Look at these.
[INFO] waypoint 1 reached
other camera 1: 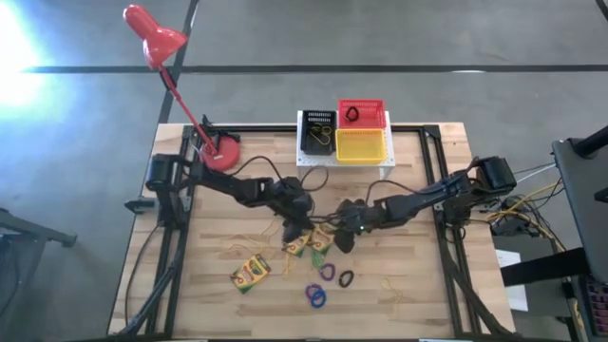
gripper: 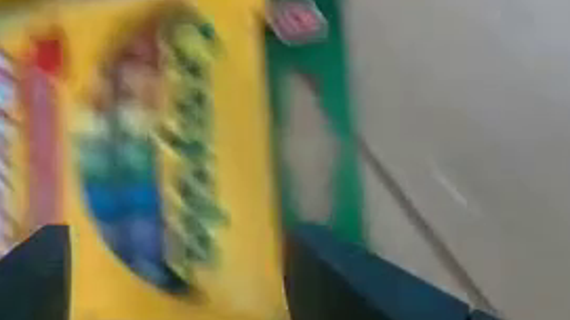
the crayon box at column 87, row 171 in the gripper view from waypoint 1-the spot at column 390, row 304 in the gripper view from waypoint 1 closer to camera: spot at column 390, row 304 in the gripper view from waypoint 1
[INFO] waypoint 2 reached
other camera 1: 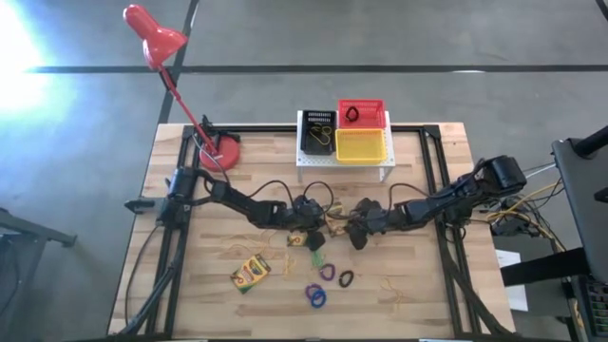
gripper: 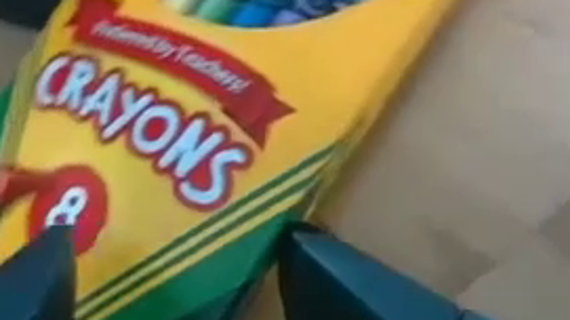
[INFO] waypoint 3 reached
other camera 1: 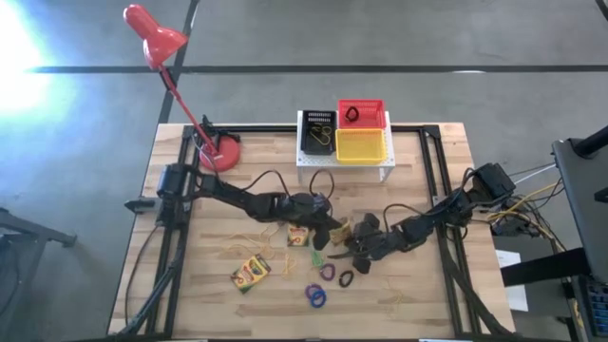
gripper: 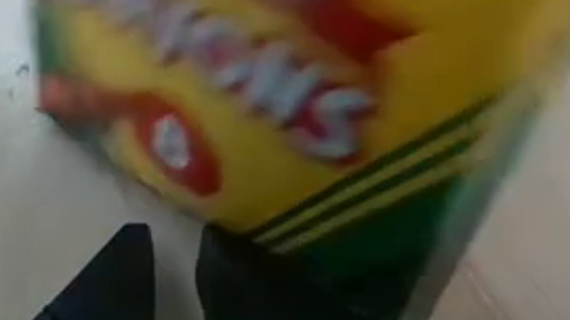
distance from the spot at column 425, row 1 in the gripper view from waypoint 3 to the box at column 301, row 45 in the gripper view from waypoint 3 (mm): 14
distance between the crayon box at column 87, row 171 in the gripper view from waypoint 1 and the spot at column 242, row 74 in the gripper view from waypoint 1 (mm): 37
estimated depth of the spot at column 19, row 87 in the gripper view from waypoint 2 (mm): 134
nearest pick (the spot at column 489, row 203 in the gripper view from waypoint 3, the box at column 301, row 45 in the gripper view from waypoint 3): box at column 301, row 45 in the gripper view from waypoint 3
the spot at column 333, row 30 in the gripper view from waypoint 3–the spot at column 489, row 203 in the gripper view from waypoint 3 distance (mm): 58
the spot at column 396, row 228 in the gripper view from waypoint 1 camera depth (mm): 138
